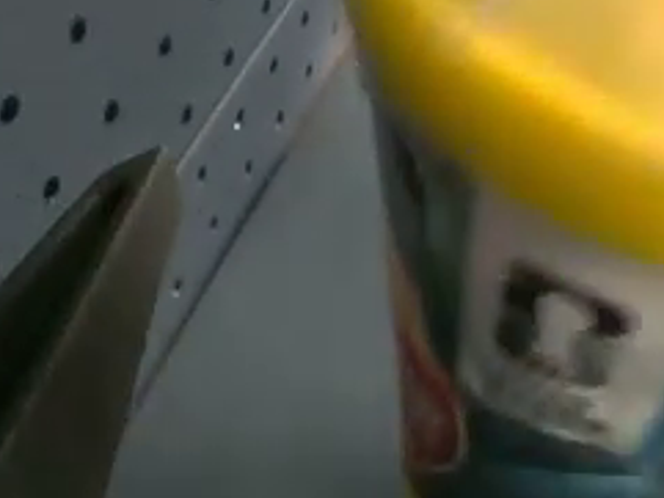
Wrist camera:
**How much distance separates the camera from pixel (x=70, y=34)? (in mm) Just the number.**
208

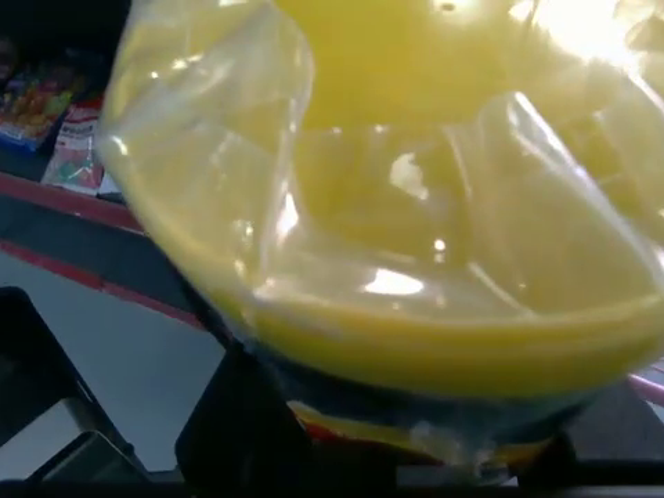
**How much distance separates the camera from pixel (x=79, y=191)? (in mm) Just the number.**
741

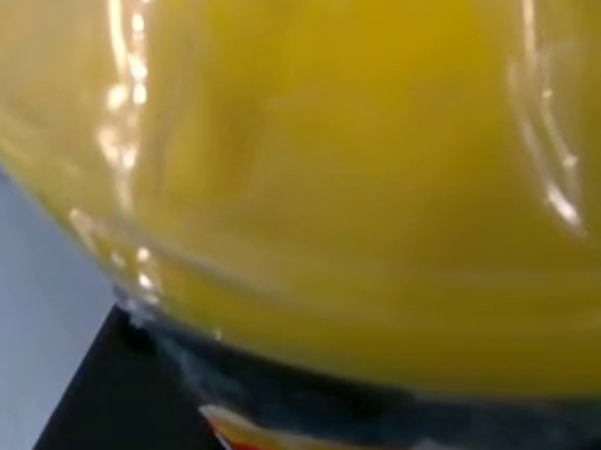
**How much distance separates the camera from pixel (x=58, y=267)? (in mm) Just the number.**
1270

